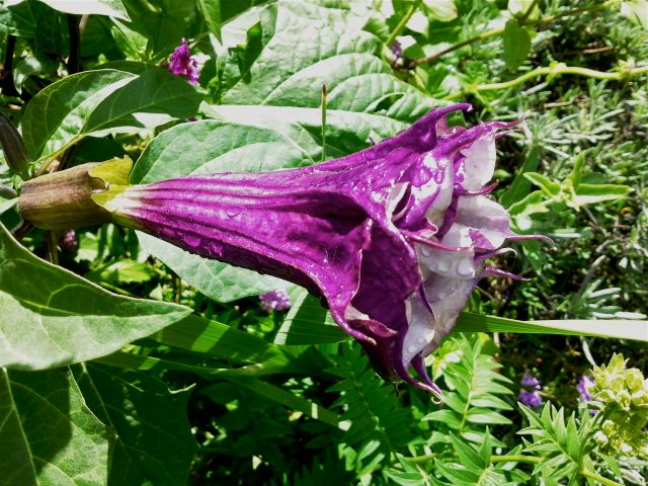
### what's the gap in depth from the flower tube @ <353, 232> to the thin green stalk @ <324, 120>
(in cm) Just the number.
11.2

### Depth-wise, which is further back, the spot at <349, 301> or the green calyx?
green calyx

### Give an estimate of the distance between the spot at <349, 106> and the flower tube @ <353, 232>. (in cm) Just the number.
19.6

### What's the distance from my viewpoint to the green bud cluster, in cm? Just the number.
40.5

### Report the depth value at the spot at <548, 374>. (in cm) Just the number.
63.1

